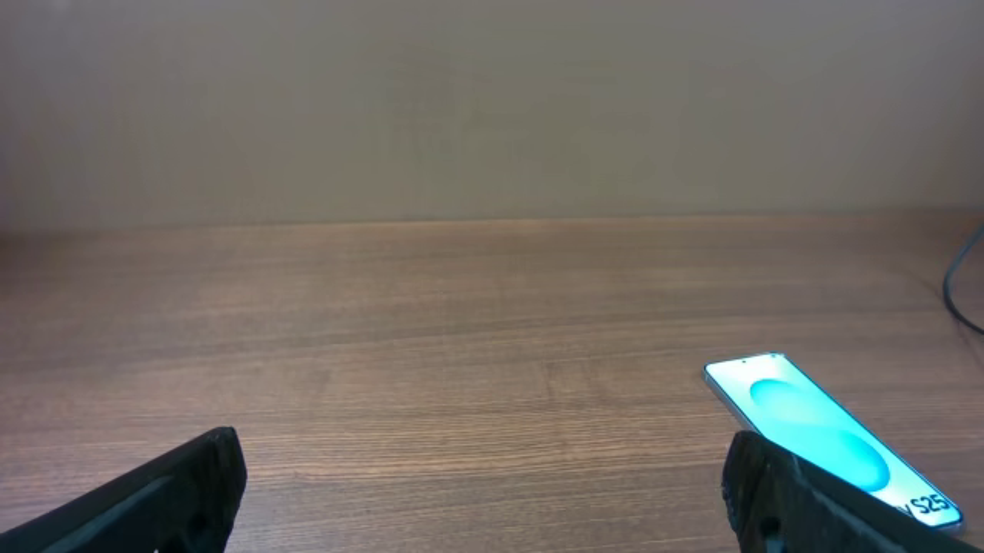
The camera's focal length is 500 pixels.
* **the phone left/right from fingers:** right by 19cm
